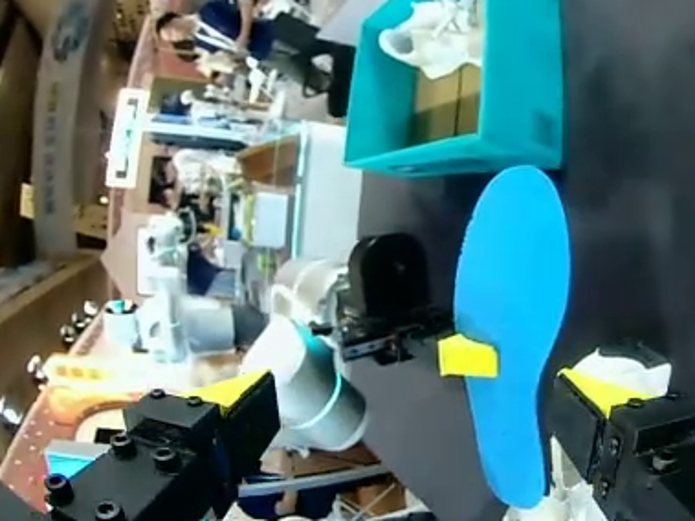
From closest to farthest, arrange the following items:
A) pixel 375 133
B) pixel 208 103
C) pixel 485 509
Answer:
pixel 485 509, pixel 375 133, pixel 208 103

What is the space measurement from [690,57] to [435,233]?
488mm

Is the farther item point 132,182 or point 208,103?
point 132,182

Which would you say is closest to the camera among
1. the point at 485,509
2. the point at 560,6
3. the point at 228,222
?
the point at 560,6

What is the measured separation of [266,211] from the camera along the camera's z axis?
56.51 inches

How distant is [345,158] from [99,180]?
6.72m

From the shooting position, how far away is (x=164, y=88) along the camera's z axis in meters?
5.45

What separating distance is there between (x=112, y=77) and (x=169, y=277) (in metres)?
6.11

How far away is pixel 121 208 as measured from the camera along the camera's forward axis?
5.85 metres

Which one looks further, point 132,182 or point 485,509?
point 132,182

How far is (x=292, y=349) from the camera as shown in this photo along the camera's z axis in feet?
1.47

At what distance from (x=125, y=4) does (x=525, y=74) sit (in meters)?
7.27

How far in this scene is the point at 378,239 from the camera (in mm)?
325

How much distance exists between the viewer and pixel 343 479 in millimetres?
1556

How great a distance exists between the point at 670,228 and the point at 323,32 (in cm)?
164.2

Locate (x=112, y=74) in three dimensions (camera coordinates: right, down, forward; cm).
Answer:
(-431.1, -309.1, 531.6)

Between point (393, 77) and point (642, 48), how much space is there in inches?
18.98

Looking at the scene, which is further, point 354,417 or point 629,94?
point 354,417

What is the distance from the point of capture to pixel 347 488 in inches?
87.42

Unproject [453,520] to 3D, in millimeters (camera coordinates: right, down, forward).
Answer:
(169, 480, 572)

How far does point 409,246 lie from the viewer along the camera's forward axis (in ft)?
1.10

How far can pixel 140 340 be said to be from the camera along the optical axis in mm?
1885

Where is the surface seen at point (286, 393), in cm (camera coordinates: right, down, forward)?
(-7.4, 15.3, 42.6)
